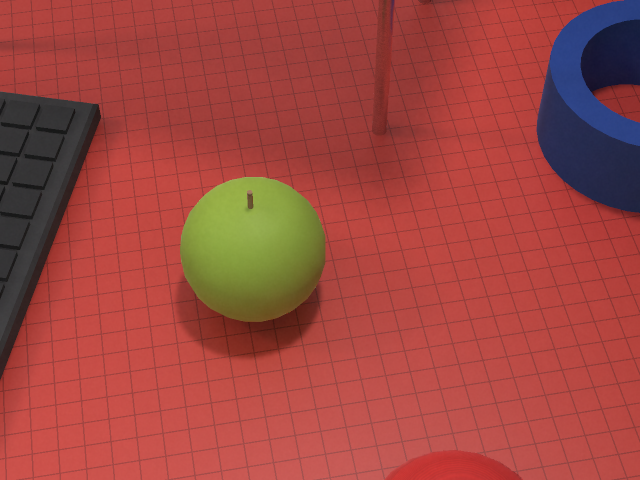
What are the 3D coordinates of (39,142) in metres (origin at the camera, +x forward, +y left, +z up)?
(0.635, 0.143, 0.050)

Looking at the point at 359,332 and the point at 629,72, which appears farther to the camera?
the point at 629,72

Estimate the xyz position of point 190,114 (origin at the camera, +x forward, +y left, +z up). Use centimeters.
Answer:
(67.0, 7.0, 6.8)

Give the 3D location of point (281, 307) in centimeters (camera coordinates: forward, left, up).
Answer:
(55.9, 1.7, -3.0)

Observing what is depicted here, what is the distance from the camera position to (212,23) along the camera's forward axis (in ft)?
2.342

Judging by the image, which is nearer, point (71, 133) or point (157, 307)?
point (157, 307)

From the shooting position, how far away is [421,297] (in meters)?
0.598

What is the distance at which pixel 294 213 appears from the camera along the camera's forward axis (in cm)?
55.5

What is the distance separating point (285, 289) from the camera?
0.552m

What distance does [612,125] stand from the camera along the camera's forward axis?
0.601 metres

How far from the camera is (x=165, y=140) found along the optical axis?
25.94 inches

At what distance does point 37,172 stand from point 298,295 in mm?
157

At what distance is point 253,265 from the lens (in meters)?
0.544

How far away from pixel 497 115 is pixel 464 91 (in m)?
0.024

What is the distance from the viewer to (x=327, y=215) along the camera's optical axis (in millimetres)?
628

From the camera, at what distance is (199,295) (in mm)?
565

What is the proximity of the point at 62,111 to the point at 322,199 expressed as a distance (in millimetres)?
144

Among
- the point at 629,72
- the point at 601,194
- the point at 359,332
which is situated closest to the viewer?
the point at 359,332

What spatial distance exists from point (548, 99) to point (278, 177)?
0.470ft

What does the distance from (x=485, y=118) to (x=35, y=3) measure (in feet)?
0.887

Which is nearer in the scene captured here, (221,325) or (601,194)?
(221,325)

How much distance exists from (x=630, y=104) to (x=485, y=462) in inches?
10.87

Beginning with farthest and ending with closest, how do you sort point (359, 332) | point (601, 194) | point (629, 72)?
1. point (629, 72)
2. point (601, 194)
3. point (359, 332)
